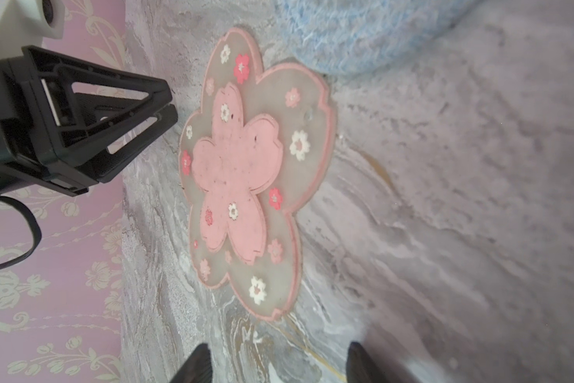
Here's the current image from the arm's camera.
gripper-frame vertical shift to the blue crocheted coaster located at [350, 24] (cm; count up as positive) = 10
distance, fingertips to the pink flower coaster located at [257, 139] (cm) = 10
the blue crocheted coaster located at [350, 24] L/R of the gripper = right
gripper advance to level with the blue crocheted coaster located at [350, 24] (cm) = 5
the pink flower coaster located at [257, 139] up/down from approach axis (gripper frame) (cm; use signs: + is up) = 5
